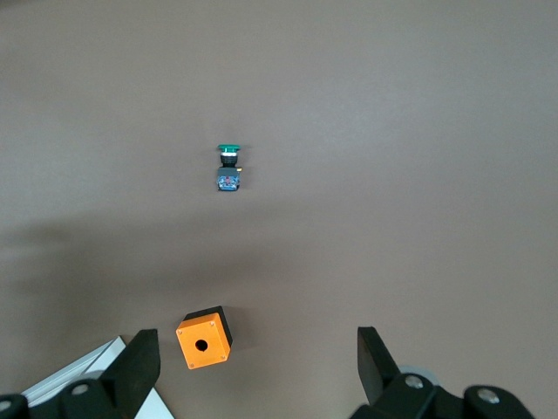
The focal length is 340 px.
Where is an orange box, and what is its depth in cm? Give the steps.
Position in the image: (204, 336)
Edges: (181, 346), (229, 330)
Apparent size = sqrt((229 - 181)^2 + (346 - 330)^2) = 51 px
Physical size ≈ 8.8 cm
Depth = focal length * physical size / apparent size = 340 * 8.8 / 51 = 58.7 cm
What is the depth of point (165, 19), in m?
0.568
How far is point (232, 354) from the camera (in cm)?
65.7
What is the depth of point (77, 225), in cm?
62.7
